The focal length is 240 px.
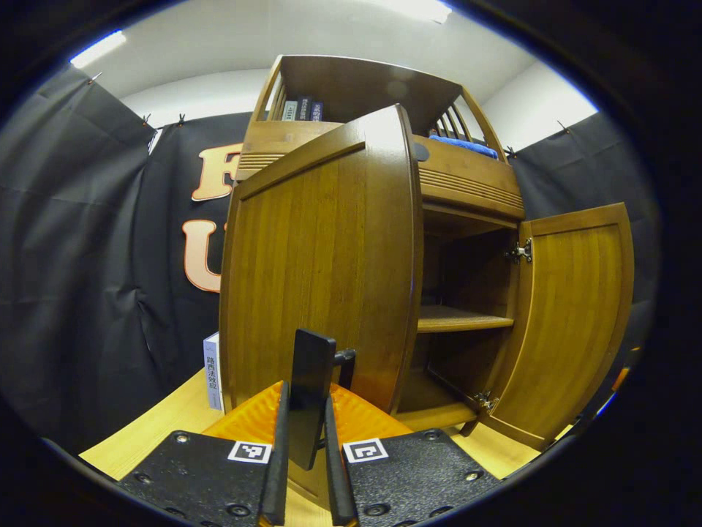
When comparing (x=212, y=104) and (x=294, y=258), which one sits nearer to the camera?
(x=294, y=258)

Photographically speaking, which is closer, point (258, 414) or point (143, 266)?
point (258, 414)

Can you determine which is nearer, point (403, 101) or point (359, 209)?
point (359, 209)

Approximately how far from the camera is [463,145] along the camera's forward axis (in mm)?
389

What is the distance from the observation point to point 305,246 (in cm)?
19.6

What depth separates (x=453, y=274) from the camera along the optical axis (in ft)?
2.119

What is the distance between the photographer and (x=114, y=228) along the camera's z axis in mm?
516

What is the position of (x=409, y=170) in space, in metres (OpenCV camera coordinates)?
(0.037, -0.063, 0.130)

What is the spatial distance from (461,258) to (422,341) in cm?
32.3

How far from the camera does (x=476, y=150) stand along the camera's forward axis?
38.8 cm

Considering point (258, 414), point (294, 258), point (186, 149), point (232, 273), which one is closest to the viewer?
point (258, 414)

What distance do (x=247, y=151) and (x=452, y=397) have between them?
75.8 centimetres

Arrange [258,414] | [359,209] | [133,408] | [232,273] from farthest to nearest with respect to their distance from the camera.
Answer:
[133,408] > [232,273] > [359,209] > [258,414]

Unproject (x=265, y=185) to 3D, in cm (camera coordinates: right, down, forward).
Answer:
(-9.6, -10.5, 24.6)

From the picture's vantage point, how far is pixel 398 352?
12.3 centimetres

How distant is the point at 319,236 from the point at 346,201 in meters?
0.039

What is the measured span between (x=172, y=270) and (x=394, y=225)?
0.930 m

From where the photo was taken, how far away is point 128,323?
0.546 metres

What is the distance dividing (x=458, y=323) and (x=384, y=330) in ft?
0.996

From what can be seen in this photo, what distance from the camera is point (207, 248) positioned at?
2.420ft

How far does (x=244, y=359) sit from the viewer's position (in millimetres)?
253

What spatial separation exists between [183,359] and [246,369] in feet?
2.740

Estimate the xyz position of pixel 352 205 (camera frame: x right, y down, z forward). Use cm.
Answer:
(0.2, -4.7, 16.4)
